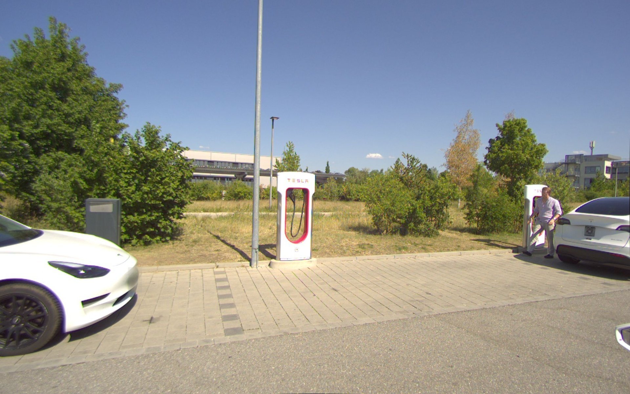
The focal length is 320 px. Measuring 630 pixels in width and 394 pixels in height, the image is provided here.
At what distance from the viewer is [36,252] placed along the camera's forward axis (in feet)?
10.8

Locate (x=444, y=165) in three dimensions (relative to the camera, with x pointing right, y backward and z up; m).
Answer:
(11.34, -28.95, 2.87)

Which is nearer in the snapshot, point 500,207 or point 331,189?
point 500,207

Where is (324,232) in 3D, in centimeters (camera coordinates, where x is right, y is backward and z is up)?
(20, -984, -98)

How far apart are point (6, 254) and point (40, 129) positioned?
7.38 m

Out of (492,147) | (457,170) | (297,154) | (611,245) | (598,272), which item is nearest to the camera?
(611,245)

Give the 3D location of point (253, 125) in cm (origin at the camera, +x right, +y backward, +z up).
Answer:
(-122, -614, 135)

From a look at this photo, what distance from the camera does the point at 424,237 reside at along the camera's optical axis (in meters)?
9.73

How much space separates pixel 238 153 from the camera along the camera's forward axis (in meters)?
68.8

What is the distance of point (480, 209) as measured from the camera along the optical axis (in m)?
11.4

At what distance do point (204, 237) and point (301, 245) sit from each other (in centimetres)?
323

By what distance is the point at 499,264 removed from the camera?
23.3 ft

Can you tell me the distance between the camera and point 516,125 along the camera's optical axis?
17269 mm

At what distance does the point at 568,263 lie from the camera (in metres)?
7.48

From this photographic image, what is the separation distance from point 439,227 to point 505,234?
8.54ft

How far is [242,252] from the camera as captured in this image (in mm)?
6892

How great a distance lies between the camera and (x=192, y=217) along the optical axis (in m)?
12.1

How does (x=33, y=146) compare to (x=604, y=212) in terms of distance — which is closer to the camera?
(x=604, y=212)

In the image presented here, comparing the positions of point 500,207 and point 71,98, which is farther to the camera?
point 500,207

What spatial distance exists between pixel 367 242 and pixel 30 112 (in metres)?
9.42

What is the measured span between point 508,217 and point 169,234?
439 inches

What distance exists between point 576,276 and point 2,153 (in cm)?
1424

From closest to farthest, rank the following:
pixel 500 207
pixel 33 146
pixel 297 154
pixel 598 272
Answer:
pixel 598 272 → pixel 33 146 → pixel 500 207 → pixel 297 154
